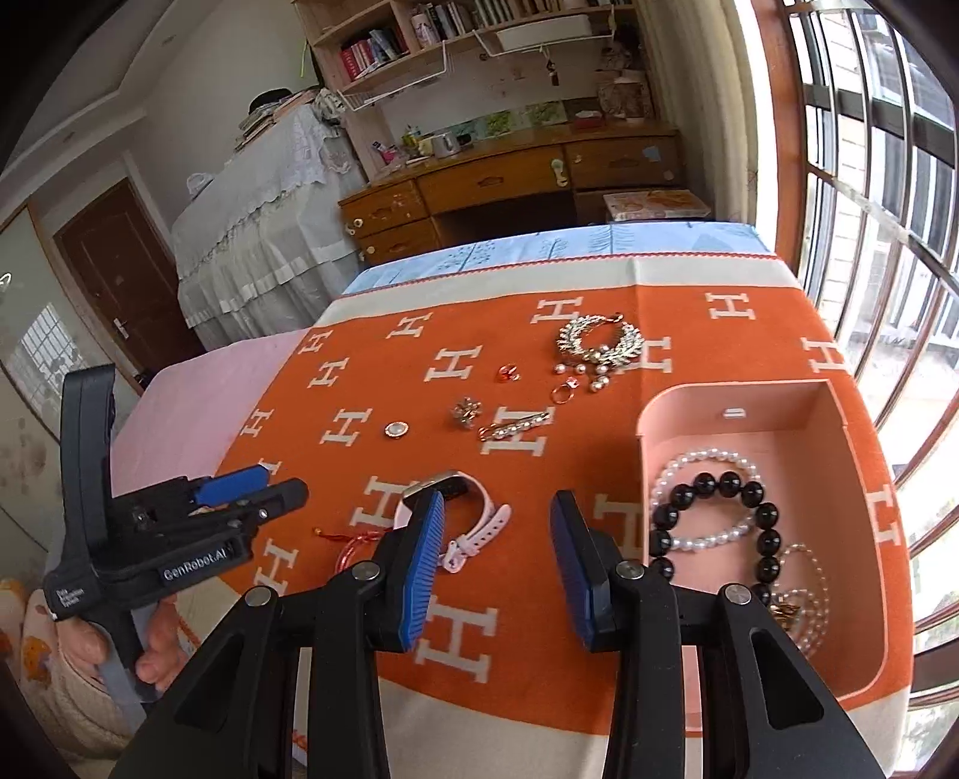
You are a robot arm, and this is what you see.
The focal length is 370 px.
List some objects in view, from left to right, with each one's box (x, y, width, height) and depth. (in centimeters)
- orange blanket: [221, 254, 691, 510], 34.9 cm
- wooden desk: [339, 121, 346, 144], 96.8 cm
- round white button: [384, 421, 25, 17], 30.5 cm
- pink strap smartwatch: [393, 470, 118, 103], 23.6 cm
- ring: [497, 364, 24, 18], 30.4 cm
- ring: [550, 378, 29, 27], 28.0 cm
- white pearl bracelet: [649, 448, 112, 104], 19.8 cm
- black bead bracelet: [649, 471, 133, 135], 17.6 cm

